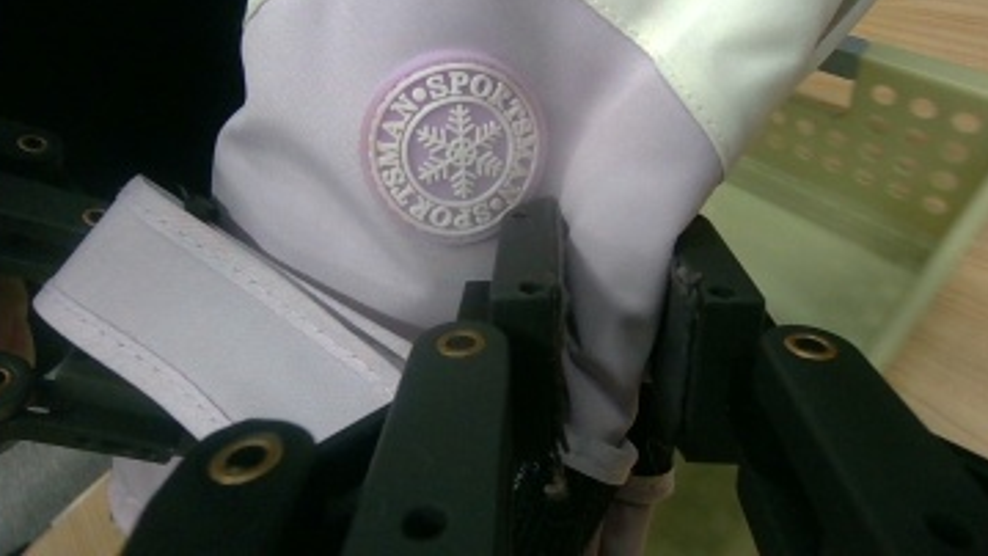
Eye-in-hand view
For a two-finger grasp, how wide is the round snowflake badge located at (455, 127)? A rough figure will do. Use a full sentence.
To fit around the round snowflake badge located at (455, 127), the fingers should spread 27mm.
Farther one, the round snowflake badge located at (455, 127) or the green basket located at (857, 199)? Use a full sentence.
For the round snowflake badge located at (455, 127) versus the green basket located at (857, 199), the deeper object is the green basket.
